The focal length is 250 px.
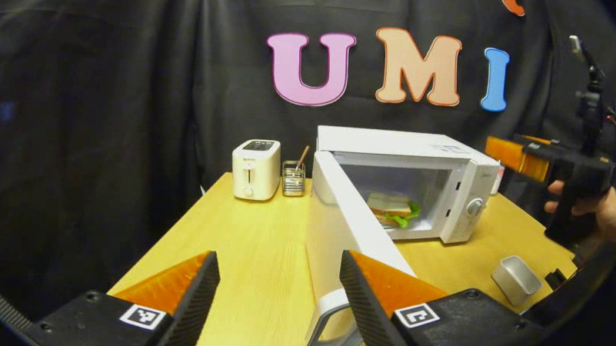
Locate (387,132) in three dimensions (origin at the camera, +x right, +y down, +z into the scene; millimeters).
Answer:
(211, -116, 619)

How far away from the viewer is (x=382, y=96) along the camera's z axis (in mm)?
766

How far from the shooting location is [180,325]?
68 mm

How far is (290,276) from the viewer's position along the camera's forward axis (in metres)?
0.421

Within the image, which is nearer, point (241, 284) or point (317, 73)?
point (241, 284)

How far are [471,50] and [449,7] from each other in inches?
8.20

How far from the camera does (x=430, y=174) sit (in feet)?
1.754

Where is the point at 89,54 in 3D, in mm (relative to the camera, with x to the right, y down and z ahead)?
(-492, -294, 327)

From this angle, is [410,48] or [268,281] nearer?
[268,281]

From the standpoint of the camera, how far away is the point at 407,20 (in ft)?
2.165

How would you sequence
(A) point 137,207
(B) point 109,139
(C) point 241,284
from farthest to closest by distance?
(A) point 137,207
(B) point 109,139
(C) point 241,284

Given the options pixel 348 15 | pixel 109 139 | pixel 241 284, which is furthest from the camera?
pixel 348 15

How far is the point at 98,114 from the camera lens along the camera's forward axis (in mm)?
403

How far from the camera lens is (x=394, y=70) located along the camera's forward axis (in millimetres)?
726

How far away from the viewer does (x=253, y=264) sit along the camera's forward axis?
44.0cm

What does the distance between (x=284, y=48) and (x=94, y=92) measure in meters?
0.616

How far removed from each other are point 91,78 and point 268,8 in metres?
0.641

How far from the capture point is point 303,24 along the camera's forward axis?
69.7 centimetres

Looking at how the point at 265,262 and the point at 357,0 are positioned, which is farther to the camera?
the point at 357,0

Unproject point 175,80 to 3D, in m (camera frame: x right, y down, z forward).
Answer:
(-0.435, -0.344, 0.675)

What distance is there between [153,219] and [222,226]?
0.289 m

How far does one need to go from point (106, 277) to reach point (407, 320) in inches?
28.28

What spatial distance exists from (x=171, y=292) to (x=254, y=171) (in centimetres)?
57.0
